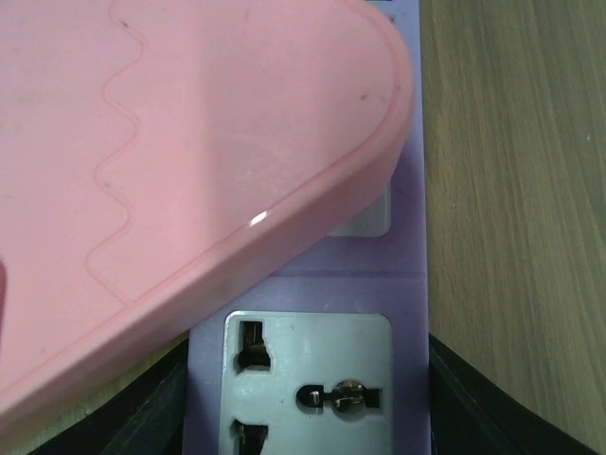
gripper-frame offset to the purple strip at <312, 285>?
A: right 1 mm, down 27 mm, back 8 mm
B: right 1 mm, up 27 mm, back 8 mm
B
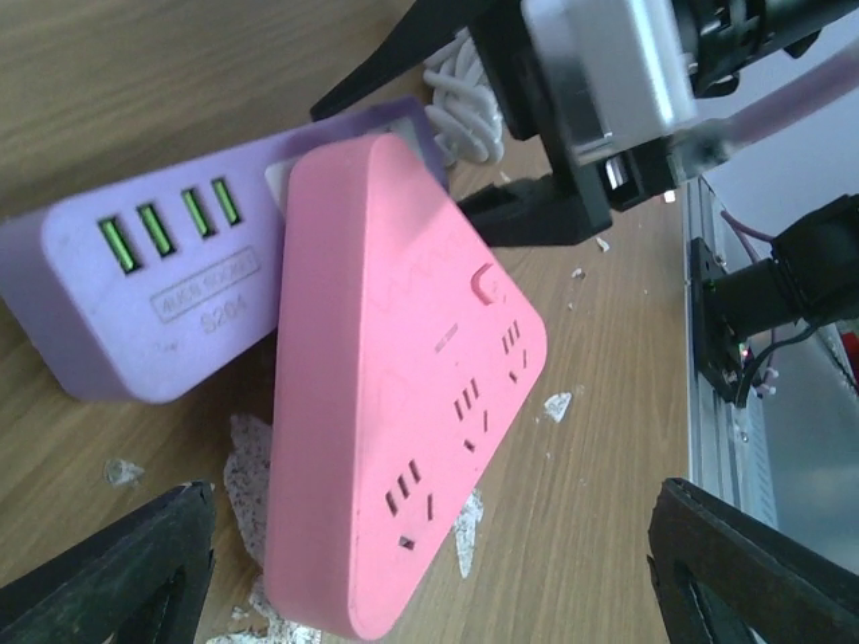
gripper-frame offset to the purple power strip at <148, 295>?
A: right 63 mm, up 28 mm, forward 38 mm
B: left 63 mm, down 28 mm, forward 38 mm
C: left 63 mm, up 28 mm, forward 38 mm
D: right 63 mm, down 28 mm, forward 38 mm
C
